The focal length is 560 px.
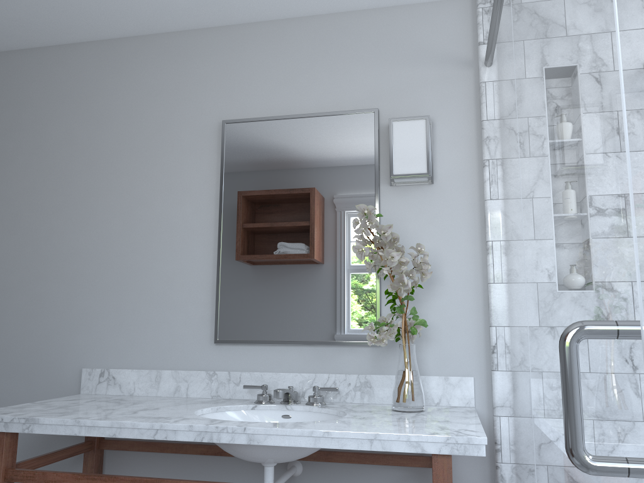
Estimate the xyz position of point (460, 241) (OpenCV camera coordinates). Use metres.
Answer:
(0.55, 0.00, 2.20)

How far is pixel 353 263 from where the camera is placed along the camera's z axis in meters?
2.25

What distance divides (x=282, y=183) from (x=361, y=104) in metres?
0.48

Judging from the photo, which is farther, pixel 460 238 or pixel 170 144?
pixel 170 144

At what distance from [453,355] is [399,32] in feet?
4.49

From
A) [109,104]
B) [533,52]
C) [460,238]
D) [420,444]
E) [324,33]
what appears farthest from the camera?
[533,52]

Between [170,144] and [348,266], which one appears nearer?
[348,266]

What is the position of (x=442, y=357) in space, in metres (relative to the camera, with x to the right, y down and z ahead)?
(0.46, 0.45, 2.15)

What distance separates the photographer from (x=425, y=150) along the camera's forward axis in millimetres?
2198

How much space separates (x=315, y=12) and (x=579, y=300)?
1.70 metres

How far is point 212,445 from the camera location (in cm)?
221

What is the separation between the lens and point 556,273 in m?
2.50

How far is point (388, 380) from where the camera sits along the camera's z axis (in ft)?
7.08

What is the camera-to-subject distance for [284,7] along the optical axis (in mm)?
2434

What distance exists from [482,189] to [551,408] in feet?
2.95

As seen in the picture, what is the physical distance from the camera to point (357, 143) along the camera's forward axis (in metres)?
2.33

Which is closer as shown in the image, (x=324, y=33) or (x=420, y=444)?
(x=420, y=444)

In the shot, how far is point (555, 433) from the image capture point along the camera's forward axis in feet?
6.93

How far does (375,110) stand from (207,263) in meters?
0.97

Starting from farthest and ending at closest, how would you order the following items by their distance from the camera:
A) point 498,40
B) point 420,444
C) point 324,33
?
point 498,40, point 324,33, point 420,444

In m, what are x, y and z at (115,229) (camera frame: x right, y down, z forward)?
(-0.94, -0.05, 2.54)

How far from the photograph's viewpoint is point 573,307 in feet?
7.77

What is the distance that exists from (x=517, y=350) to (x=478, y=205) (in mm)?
851
